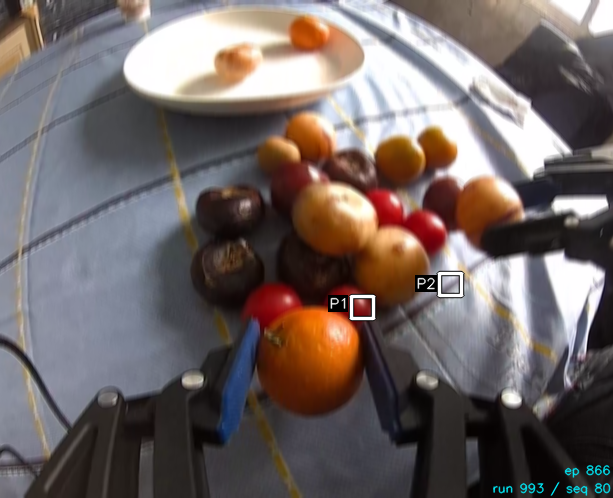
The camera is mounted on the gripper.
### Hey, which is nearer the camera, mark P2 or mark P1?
mark P1

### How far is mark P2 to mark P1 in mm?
74 mm

